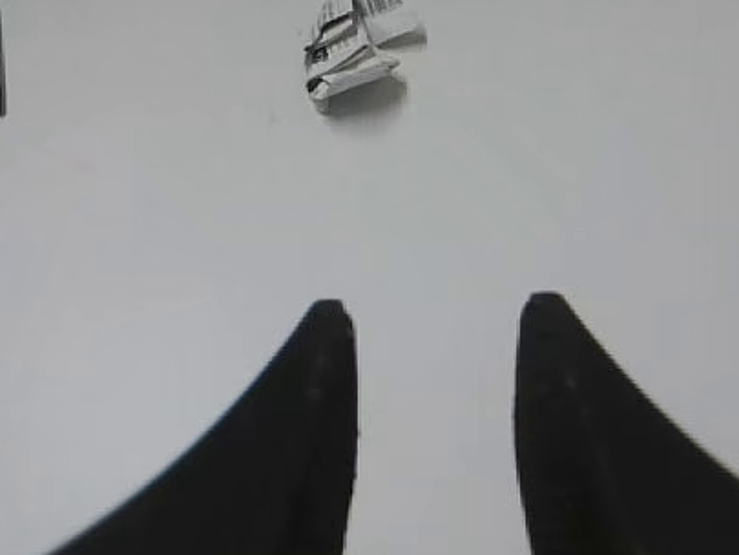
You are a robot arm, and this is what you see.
**Question:** Is the pointing axis of your fingers within 0.04 m of the waste paper seen at (358,50)?
A. Yes B. No
**Answer:** B

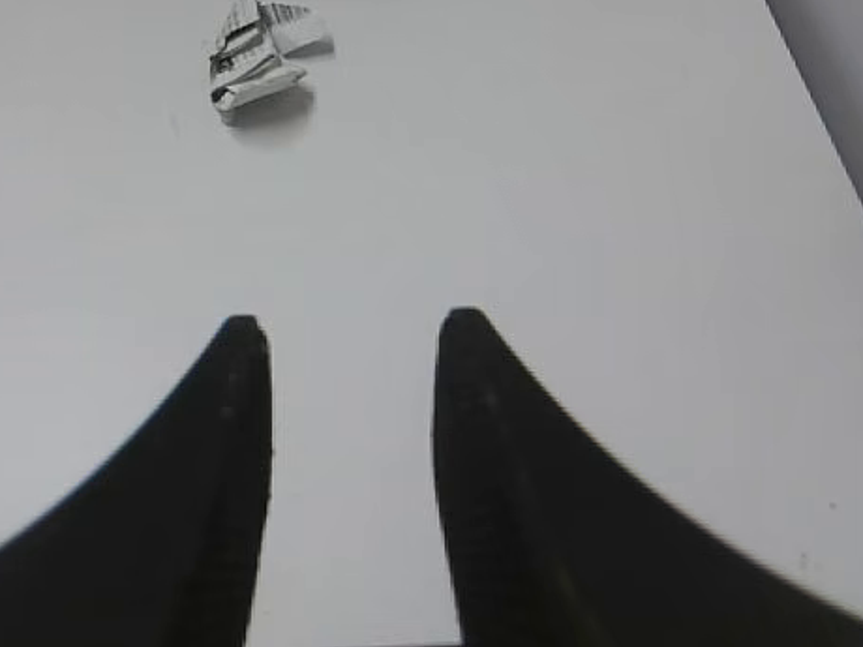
**Question:** Is the pointing axis of your fingers within 0.028 m of the paper seen at (261,59)?
A. Yes B. No
**Answer:** B

